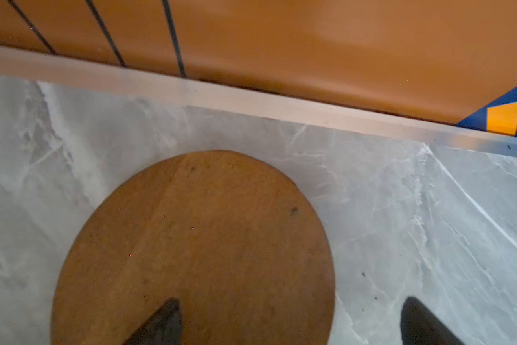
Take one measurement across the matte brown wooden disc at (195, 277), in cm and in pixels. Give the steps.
Actual span ~ 10.8 cm
Edge pixels: (59, 277), (334, 277)
Span in pixels = 334 - 59 = 275 px
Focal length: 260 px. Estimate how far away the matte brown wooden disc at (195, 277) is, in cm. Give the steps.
Depth = focal length * actual span / span in pixels = 260 * 10.8 / 275 = 10.2 cm
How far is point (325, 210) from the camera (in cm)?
14.0
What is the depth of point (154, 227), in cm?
11.0
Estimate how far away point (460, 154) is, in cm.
17.1
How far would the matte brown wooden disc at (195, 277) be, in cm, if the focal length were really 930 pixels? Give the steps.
Depth = focal length * actual span / span in pixels = 930 * 10.8 / 275 = 36.5 cm
